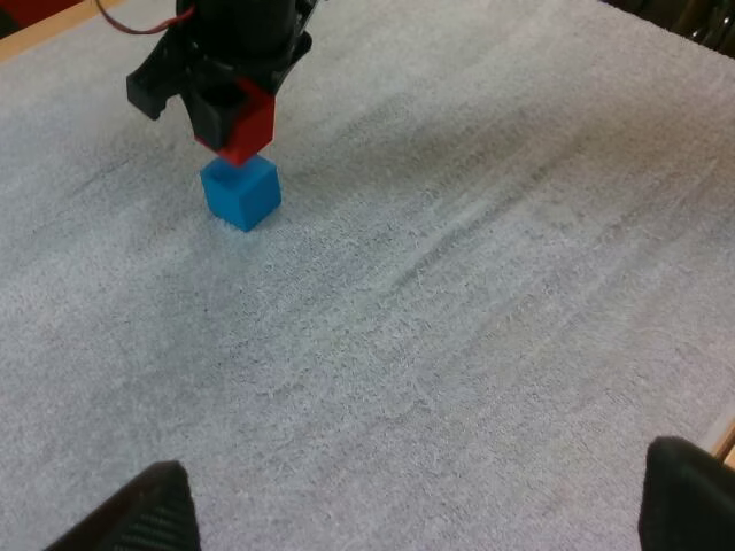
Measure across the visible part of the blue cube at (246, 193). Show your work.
Actual span ≈ 5.4 cm
Opposite edges: (206, 198), (279, 189)
Apparent span = √((279 - 206)² + (198 - 189)²) = 74 px
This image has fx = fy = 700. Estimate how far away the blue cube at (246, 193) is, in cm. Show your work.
Depth = focal length · actual span / apparent span = 700 · 5.4 / 74 = 51.1 cm
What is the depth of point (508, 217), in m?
0.531
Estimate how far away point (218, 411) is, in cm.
43.2
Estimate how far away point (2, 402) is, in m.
0.438
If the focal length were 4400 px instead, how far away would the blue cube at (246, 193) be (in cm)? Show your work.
Depth = focal length · actual span / apparent span = 4400 · 5.4 / 74 = 321.1 cm
